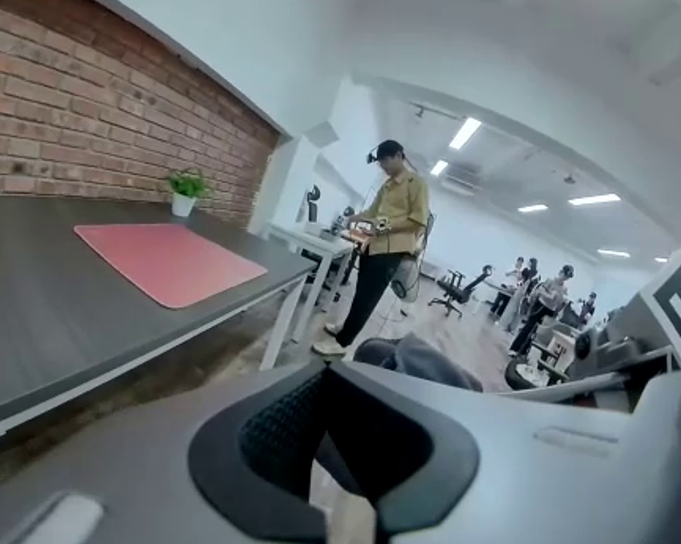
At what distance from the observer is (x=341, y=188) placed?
3697 mm

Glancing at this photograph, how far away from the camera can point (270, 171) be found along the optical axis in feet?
5.628

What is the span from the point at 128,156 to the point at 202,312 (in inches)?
33.92

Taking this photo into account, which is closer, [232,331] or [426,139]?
[232,331]

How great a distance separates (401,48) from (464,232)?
422.4cm

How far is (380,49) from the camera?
1436 millimetres

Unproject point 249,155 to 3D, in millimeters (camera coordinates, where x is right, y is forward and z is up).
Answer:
(-622, 1446, 801)

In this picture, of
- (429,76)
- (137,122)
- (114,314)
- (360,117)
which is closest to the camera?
(114,314)

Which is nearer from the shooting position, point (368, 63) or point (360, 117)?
point (368, 63)

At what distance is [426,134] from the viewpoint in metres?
3.955

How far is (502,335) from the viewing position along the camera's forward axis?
4.109 metres

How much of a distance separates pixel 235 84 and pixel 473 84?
5.467 feet

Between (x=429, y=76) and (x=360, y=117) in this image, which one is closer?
(x=429, y=76)

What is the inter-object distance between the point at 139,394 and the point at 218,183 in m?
1.220

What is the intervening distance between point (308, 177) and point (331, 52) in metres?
1.101

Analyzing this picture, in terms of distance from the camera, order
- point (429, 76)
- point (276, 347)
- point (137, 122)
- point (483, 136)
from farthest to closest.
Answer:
point (483, 136)
point (429, 76)
point (276, 347)
point (137, 122)

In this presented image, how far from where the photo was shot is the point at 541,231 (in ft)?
14.834

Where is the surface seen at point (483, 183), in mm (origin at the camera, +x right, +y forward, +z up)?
(3181, 4633, 1884)

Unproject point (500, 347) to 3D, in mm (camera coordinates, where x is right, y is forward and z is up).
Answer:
(2561, 3414, -1249)

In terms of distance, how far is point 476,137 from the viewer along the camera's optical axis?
11.209 feet

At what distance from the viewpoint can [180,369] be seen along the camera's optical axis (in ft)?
3.434

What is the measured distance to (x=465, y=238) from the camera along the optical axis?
489.0cm

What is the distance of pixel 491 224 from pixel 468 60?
13.810ft
